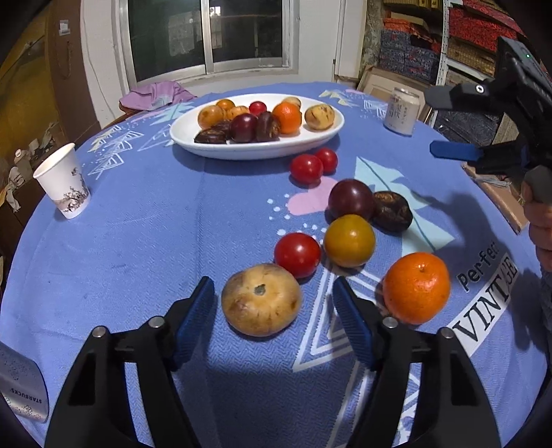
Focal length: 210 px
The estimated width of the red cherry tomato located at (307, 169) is 0.033m.
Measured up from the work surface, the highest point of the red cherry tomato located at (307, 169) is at 0.027m.
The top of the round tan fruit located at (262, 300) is 0.029m above the work surface.
